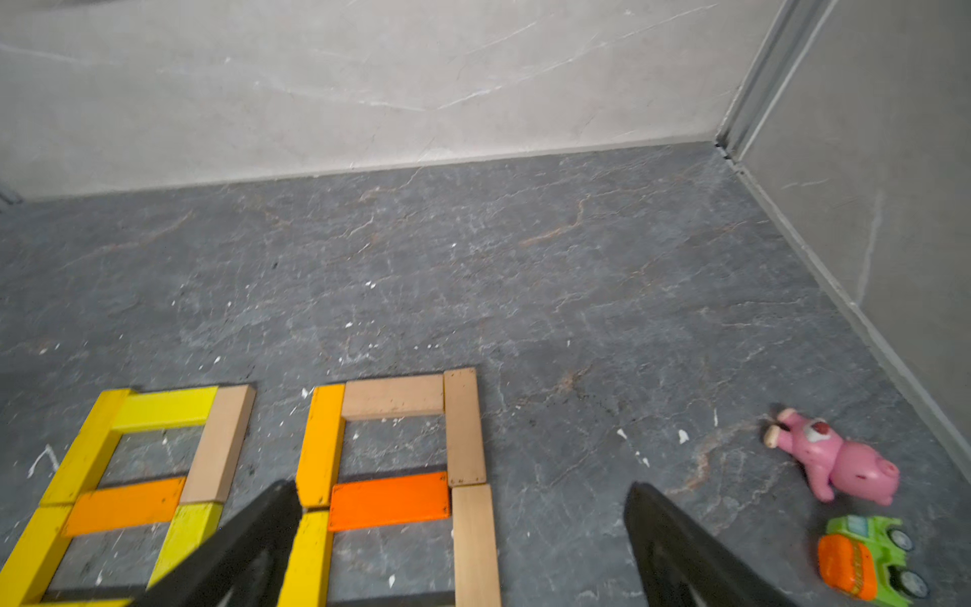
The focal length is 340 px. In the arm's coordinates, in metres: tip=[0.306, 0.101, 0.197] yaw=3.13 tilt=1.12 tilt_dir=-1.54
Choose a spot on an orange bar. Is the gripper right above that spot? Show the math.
Orange bar: pixel (402, 500)
Spot straight below the gripper: (489, 550)
Gap right in the picture ≈ -0.063 m
Gap up in the picture ≈ 0.028 m
Picture right, in the arm's axes = (cos(yaw), sin(yaw)) = (cos(3.13), sin(3.13)) = (-1.000, 0.012)
Picture up, in the arm's axes = (-sin(yaw), cos(yaw)) = (-0.012, -1.000)
Move = gap right * picture right + gap up * picture up = -0.063 * (-1.000, 0.012) + 0.028 * (-0.012, -1.000) = (0.063, -0.029) m
Goal = tip + move = (0.306, 0.101) + (0.063, -0.029) = (0.369, 0.072) m
Distance to move = sqrt(0.063^2 + (-0.029)^2) = 0.069 m
Lined up (within 0.02 m)? 0.069 >= 0.02, so no
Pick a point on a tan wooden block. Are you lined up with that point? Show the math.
Tan wooden block: pixel (392, 397)
Spot straight below the gripper: (489, 550)
Gap right in the picture ≈ -0.082 m
Gap up in the picture ≈ 0.103 m
Picture right, in the arm's axes = (cos(yaw), sin(yaw)) = (cos(3.13), sin(3.13)) = (-1.000, 0.012)
Picture up, in the arm's axes = (-sin(yaw), cos(yaw)) = (-0.012, -1.000)
Move = gap right * picture right + gap up * picture up = -0.082 * (-1.000, 0.012) + 0.103 * (-0.012, -1.000) = (0.081, -0.104) m
Goal = tip + move = (0.306, 0.101) + (0.081, -0.104) = (0.387, -0.003) m
Distance to move = sqrt(0.081^2 + (-0.104)^2) = 0.132 m
Lined up (within 0.02 m)? 0.132 >= 0.02, so no
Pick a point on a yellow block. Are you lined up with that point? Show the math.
Yellow block: pixel (180, 407)
Spot straight below the gripper: (489, 550)
Gap right in the picture ≈ -0.277 m
Gap up in the picture ≈ 0.097 m
Picture right, in the arm's axes = (cos(yaw), sin(yaw)) = (cos(3.13), sin(3.13)) = (-1.000, 0.012)
Picture up, in the arm's axes = (-sin(yaw), cos(yaw)) = (-0.012, -1.000)
Move = gap right * picture right + gap up * picture up = -0.277 * (-1.000, 0.012) + 0.097 * (-0.012, -1.000) = (0.276, -0.100) m
Goal = tip + move = (0.306, 0.101) + (0.276, -0.100) = (0.582, 0.001) m
Distance to move = sqrt(0.276^2 + (-0.100)^2) = 0.294 m
Lined up (within 0.02 m)? 0.294 >= 0.02, so no
